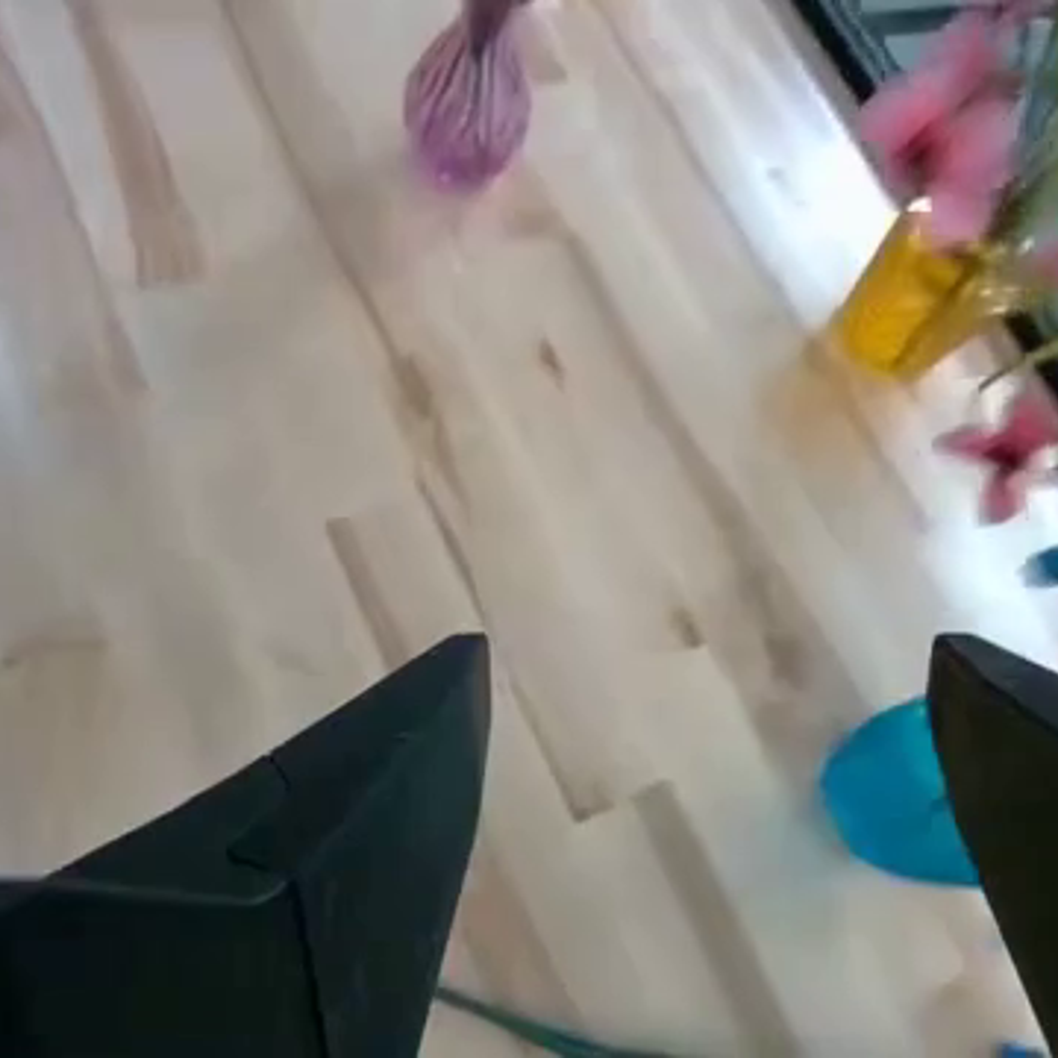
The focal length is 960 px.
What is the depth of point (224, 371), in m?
0.410
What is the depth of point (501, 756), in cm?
38.1
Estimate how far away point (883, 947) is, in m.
0.397
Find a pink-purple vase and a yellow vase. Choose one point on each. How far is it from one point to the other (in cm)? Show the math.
Pink-purple vase: pixel (468, 92), depth ≈ 43.6 cm
Yellow vase: pixel (933, 295), depth ≈ 47.3 cm
Gap across the image ≈ 23.9 cm
Depth gap = 47.3 - 43.6 = 3.7 cm
Distance = sqrt(gap across the image^2 + depth gap^2) = sqrt(23.9^2 + 3.7^2) = 24.2 cm
